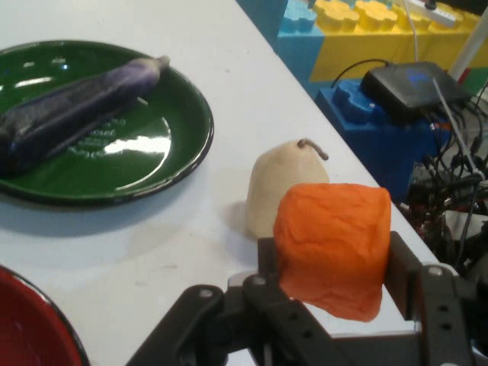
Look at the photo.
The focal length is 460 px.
Quick one: the purple eggplant located at (41,126) or the orange toy located at (331,226), which is farther out from the camera?
purple eggplant
Can you estimate how wide the orange toy located at (331,226) actually is? Use cm.
4
Give an estimate of the distance between the green plate located at (145,150) and the purple eggplant located at (41,126). Use cm.
9
